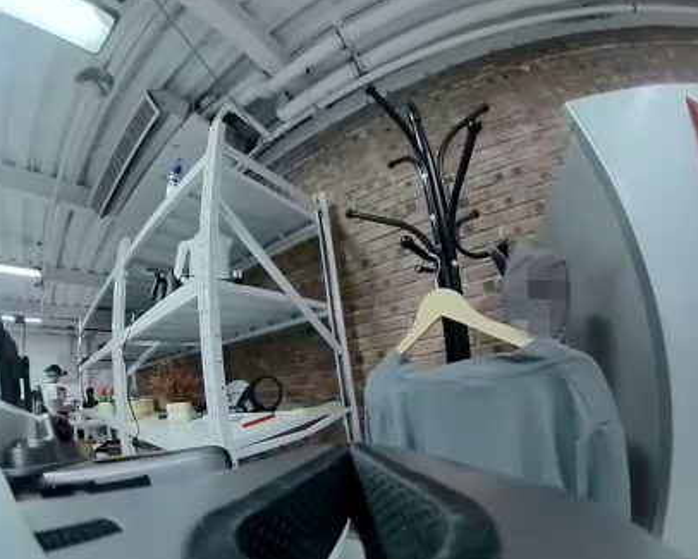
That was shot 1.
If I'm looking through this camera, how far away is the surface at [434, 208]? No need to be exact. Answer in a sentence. The z-distance from the camera to the surface at [434, 208] is 532 mm.
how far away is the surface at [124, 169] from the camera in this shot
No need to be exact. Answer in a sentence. The camera sees the surface at [124, 169] at a depth of 1461 mm.
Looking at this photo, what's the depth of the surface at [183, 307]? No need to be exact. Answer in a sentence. The surface at [183, 307] lies at roughly 691 mm from the camera.
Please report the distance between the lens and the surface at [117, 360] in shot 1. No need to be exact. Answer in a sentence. The depth of the surface at [117, 360] in shot 1 is 1047 mm.
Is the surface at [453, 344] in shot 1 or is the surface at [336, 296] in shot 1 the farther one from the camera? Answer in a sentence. Depth comparison of the surface at [453, 344] in shot 1 and the surface at [336, 296] in shot 1: the farther is the surface at [336, 296] in shot 1.
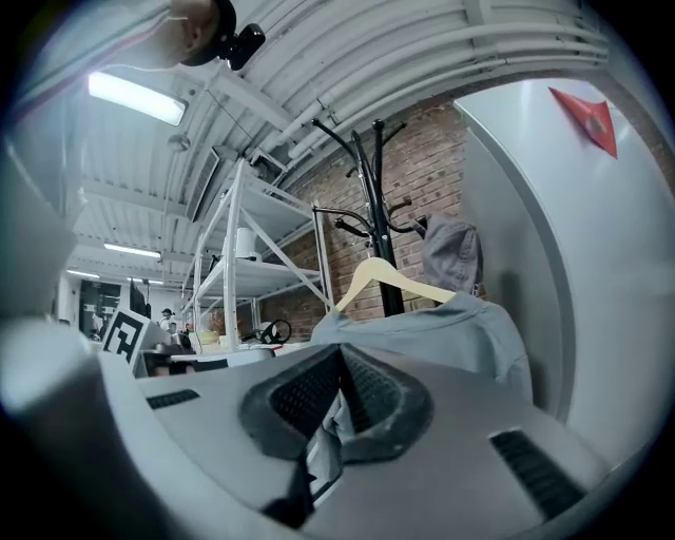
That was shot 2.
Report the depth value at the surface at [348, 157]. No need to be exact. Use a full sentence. The distance from the camera to the surface at [348, 157] comes out to 1208 mm.
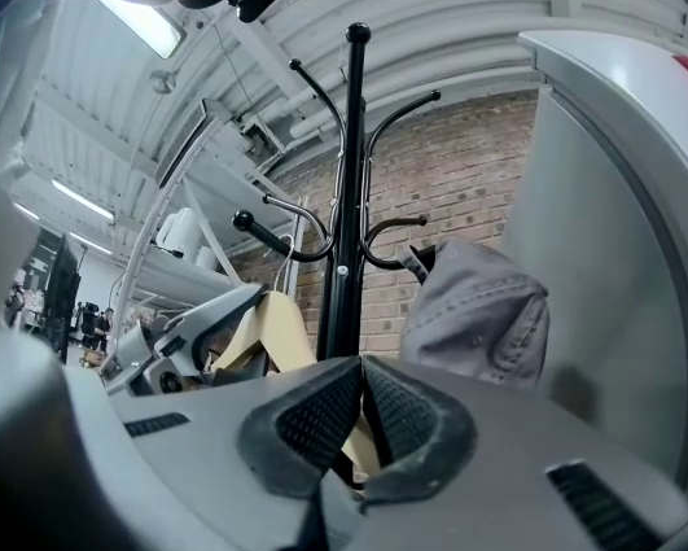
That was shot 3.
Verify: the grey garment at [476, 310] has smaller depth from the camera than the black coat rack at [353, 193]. Yes.
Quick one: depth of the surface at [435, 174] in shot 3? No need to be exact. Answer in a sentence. The surface at [435, 174] in shot 3 lies at roughly 783 mm from the camera.
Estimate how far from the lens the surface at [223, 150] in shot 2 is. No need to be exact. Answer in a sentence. The distance from the camera to the surface at [223, 150] in shot 2 is 1182 mm.
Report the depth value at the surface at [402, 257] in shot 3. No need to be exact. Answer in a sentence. Along the camera's viewing axis, the surface at [402, 257] in shot 3 is 203 mm out.
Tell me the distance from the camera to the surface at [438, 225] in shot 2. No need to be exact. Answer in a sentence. The distance from the camera to the surface at [438, 225] in shot 2 comes out to 279 mm.
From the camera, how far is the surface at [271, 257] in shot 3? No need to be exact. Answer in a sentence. The surface at [271, 257] in shot 3 has a depth from the camera of 1228 mm.
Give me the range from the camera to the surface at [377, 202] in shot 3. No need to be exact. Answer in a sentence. The surface at [377, 202] in shot 3 has a depth from the camera of 910 mm.
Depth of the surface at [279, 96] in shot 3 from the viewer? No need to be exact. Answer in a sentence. Along the camera's viewing axis, the surface at [279, 96] in shot 3 is 1196 mm out.
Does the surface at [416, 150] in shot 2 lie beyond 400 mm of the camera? Yes.
